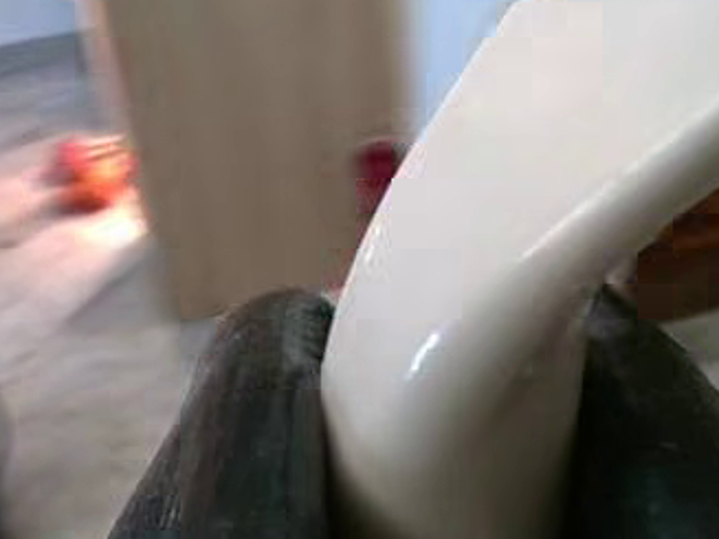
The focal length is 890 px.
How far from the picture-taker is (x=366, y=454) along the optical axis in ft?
0.21

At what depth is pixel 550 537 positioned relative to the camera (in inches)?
2.70

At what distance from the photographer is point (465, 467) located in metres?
0.06

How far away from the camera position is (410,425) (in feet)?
0.20

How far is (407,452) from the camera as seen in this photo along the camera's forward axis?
0.06 m

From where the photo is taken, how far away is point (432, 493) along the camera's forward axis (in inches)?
2.48

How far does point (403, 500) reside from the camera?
64mm

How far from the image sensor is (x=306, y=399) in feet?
0.23

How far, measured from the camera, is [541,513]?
66 mm
